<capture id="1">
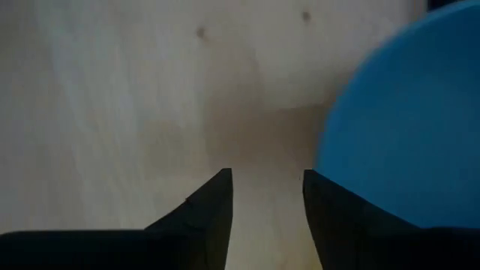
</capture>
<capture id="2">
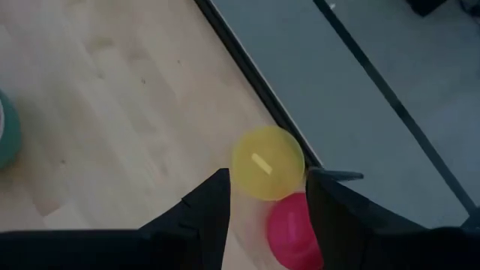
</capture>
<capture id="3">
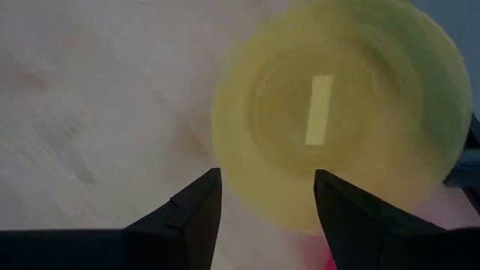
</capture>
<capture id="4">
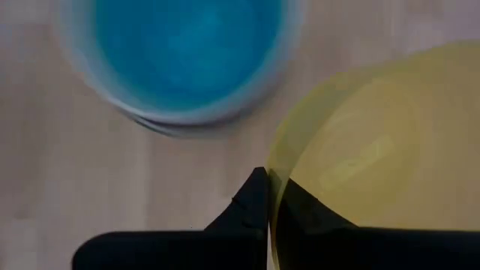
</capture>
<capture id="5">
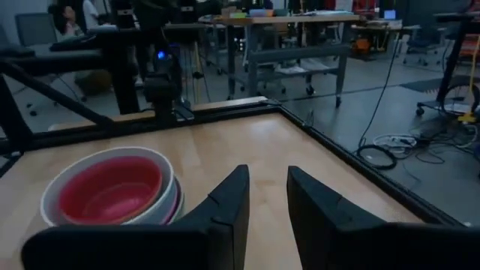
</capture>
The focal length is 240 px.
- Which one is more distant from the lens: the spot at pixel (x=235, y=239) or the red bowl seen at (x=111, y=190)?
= red bowl seen at (x=111, y=190)
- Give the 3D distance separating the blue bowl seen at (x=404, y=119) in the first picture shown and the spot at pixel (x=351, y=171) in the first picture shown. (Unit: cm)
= 4.7
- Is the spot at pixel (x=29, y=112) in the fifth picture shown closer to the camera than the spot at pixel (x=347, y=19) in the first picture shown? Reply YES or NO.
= NO
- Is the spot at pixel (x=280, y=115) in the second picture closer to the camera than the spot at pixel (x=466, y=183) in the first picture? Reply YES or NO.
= NO
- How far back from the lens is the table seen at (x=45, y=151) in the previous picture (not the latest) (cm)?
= 27.1
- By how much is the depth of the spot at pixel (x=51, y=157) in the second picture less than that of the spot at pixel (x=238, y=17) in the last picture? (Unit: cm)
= 192.0
